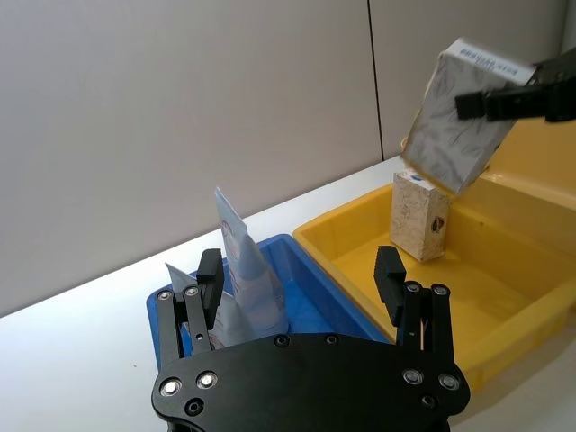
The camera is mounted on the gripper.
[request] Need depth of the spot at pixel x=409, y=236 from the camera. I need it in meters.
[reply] About 0.440 m
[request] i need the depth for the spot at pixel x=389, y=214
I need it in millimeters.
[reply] About 489 mm
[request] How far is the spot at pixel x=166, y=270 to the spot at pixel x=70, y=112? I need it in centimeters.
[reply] About 24.4 cm
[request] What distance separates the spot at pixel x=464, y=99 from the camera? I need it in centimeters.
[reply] About 23.1 cm
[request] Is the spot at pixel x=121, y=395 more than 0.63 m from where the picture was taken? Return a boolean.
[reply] False
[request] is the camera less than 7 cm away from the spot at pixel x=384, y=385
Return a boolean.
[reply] False
